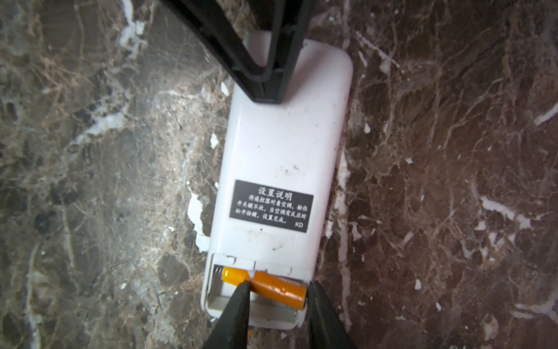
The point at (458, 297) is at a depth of 12.3 centimetres.
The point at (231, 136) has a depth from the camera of 9.0 centimetres.
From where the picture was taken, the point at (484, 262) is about 12.3 centimetres away.
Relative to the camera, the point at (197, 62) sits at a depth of 10.2 centimetres.
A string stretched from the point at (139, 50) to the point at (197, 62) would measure 2.9 centimetres.
